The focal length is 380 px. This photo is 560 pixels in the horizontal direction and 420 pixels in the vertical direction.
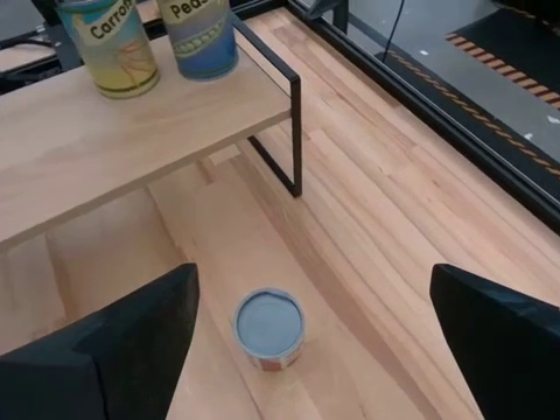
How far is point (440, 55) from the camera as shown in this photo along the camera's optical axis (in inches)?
80.45

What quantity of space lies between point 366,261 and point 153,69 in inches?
12.16

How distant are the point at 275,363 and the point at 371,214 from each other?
0.709 feet

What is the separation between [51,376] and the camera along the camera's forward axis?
0.05 meters

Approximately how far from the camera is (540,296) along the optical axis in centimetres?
39.5

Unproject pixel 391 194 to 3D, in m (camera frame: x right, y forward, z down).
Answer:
(0.142, 0.482, -0.020)

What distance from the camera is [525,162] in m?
1.58

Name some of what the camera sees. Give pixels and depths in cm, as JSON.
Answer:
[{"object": "lone can", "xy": [268, 327], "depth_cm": 34.3}]

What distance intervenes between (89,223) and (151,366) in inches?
18.14

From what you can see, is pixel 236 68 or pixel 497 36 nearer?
pixel 236 68

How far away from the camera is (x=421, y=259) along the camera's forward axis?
1.401 feet

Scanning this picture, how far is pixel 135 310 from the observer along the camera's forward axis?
7.5 centimetres

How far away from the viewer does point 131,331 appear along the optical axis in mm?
69

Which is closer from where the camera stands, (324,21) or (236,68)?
(236,68)

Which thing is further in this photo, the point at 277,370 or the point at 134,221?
the point at 134,221

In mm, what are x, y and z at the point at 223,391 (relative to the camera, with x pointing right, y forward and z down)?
(-54, 361, 174)

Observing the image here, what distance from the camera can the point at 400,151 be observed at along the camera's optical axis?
20.57 inches

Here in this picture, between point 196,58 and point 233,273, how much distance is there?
232 millimetres
